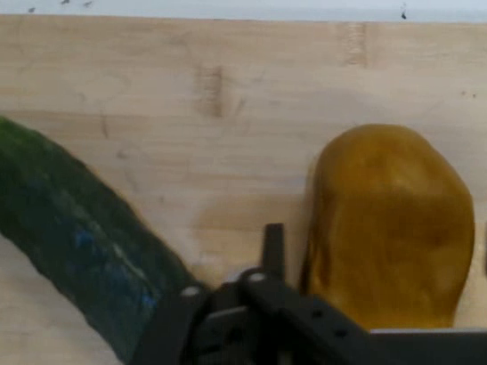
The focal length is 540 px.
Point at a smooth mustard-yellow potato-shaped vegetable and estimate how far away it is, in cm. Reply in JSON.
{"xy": [388, 223], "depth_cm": 18.4}
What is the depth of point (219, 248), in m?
0.240
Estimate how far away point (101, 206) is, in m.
0.211
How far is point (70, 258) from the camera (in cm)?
20.2
